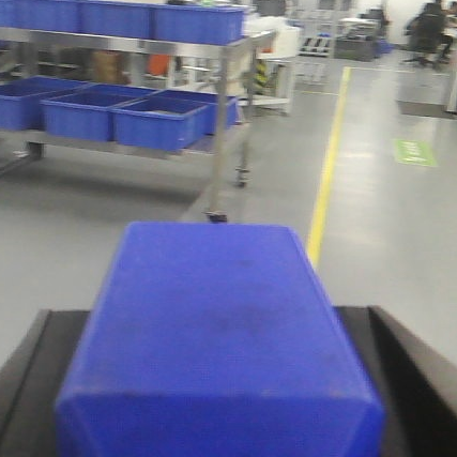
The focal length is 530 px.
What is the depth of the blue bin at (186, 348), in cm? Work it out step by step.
Physical size: about 4.2 cm
Opposite edges: (77, 348), (353, 348)
Apparent size = 353 - 77 = 276 px
Distance from the camera = focal length * physical size / apparent size = 530 * 4.2 / 276 = 8.1 cm
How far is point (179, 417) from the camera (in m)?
0.07
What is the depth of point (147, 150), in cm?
236.1
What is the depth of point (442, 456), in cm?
7.6
